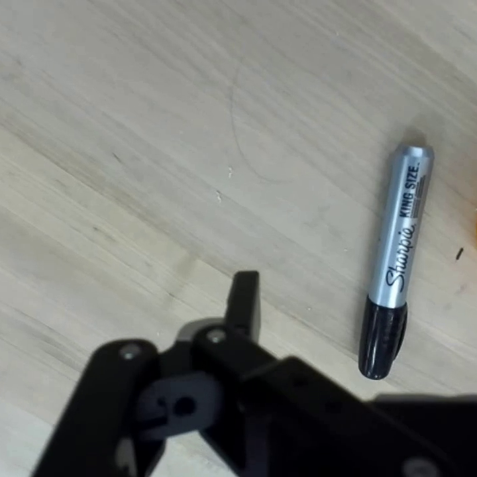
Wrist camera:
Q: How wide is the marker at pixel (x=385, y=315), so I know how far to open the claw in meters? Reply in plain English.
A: The estimated width of the marker at pixel (x=385, y=315) is 0.020 m.
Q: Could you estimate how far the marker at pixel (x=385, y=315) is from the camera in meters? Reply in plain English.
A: The marker at pixel (x=385, y=315) appears at a camera distance of 0.279 m.
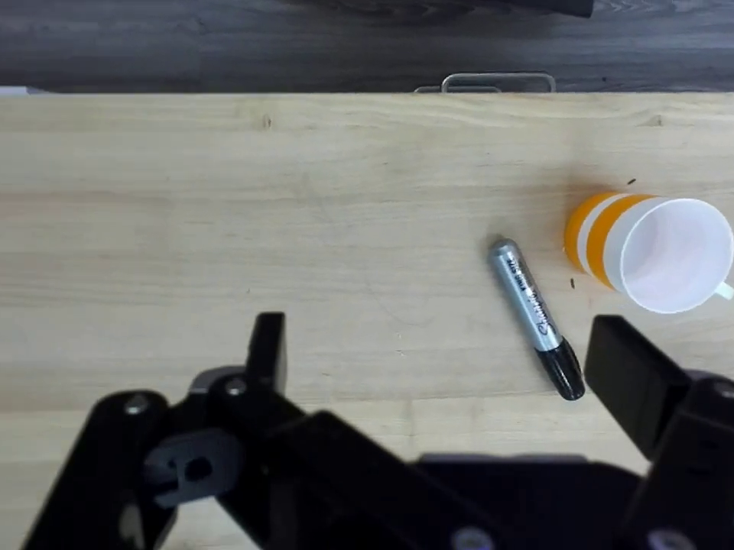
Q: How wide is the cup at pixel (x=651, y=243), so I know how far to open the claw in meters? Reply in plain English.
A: The estimated width of the cup at pixel (x=651, y=243) is 0.072 m.
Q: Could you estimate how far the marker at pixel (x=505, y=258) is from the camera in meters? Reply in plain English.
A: The marker at pixel (x=505, y=258) appears at a camera distance of 0.407 m.
